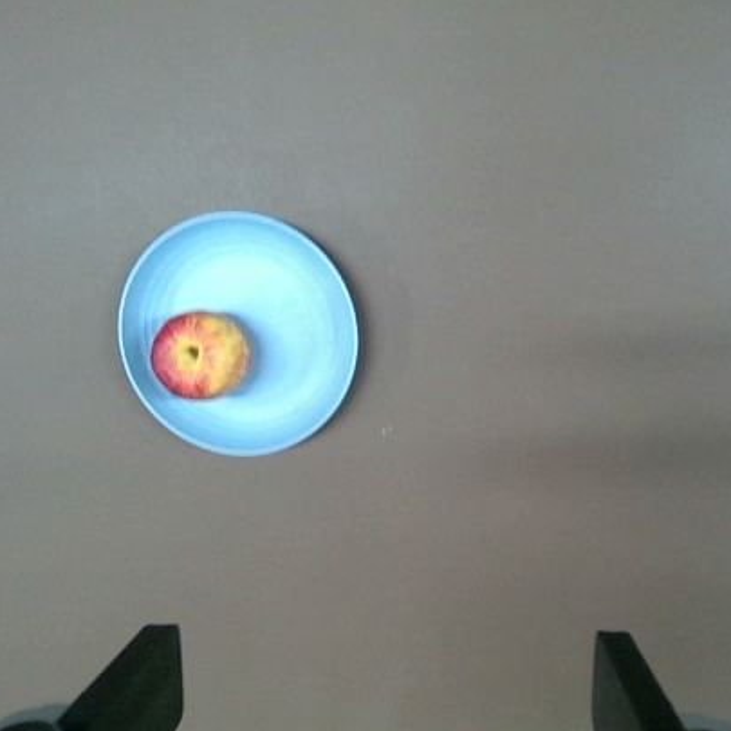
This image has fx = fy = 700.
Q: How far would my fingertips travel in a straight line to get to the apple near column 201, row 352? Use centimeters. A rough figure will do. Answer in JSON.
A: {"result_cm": 42}
